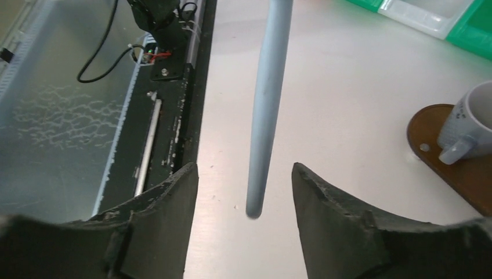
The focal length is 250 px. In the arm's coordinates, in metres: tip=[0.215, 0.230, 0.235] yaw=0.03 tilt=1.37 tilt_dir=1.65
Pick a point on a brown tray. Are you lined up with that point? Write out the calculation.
Brown tray: pixel (467, 175)
Going straight down, the gripper lands at: (280, 224)
Offset right in the picture ≈ 0.239 m
Offset up in the picture ≈ 0.048 m
Picture right, in the arm's axes = (cos(yaw), sin(yaw)) = (cos(0.03), sin(0.03)) = (1.000, 0.030)
Picture up, in the arm's axes = (-sin(yaw), cos(yaw)) = (-0.030, 1.000)
Move = offset right · picture right + offset up · picture up = 0.239 · (1.000, 0.030) + 0.048 · (-0.030, 1.000) = (0.238, 0.055) m
Goal = tip + move = (0.215, 0.230) + (0.238, 0.055) = (0.453, 0.285) m
Distance to move = √(0.238² + 0.055²) = 0.244 m
Lined up (within 0.02 m)? 0.244 ≥ 0.02, so no
